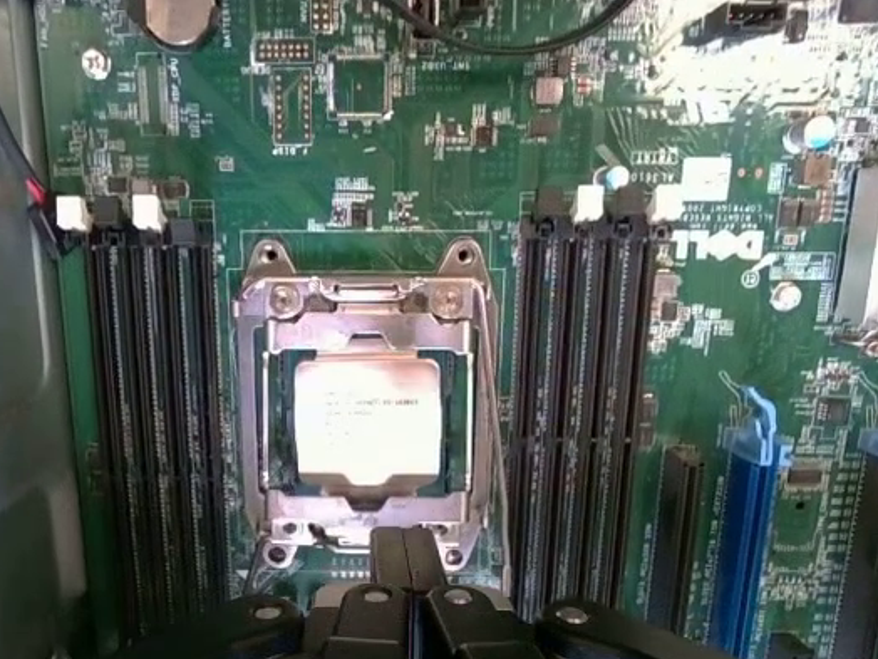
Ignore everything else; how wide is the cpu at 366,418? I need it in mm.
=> 43 millimetres
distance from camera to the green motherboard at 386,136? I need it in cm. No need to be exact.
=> 18 centimetres
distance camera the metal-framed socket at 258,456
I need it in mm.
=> 203 millimetres
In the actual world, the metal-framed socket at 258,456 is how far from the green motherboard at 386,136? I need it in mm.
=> 101 millimetres
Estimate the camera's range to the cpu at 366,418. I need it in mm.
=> 191 millimetres
